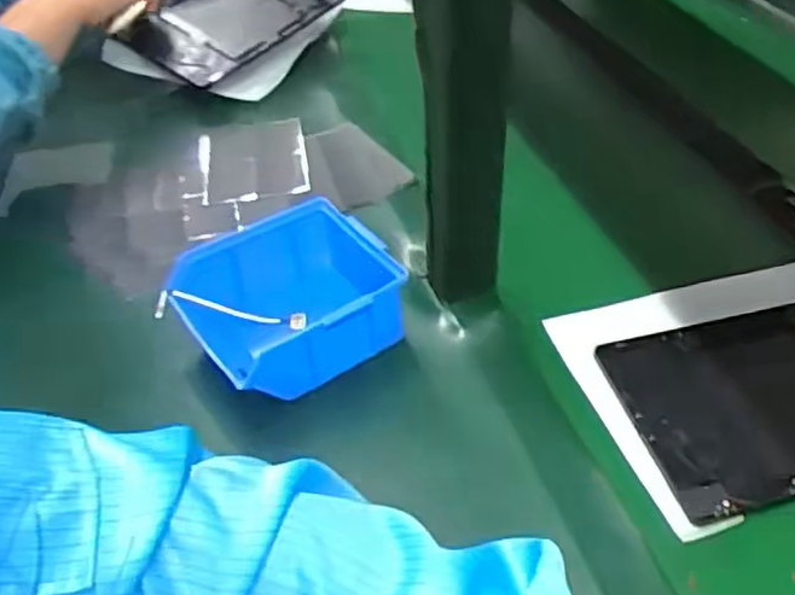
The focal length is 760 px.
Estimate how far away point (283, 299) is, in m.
0.52
